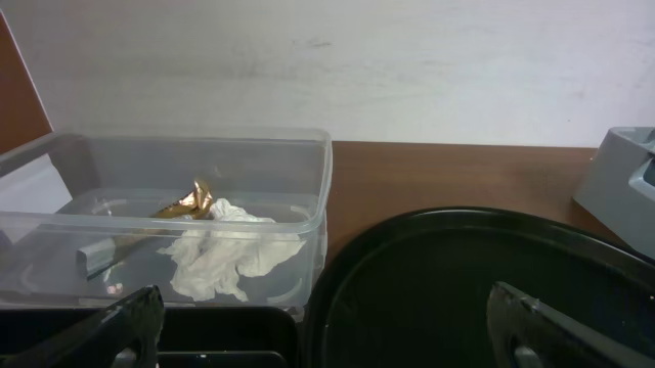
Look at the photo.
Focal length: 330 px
pixel (532, 212) distance from lens:
43.4cm
pixel (359, 278) distance from lens:
32.5cm
pixel (440, 110) distance from lens:
59.3cm
pixel (409, 348) distance from lens:
26.3cm
pixel (247, 104) distance from lens:
59.8cm
pixel (118, 123) distance from lens:
62.6cm
measured depth of pixel (610, 349):
5.9cm
measured distance pixel (247, 104) to pixel (532, 212):
48.1cm
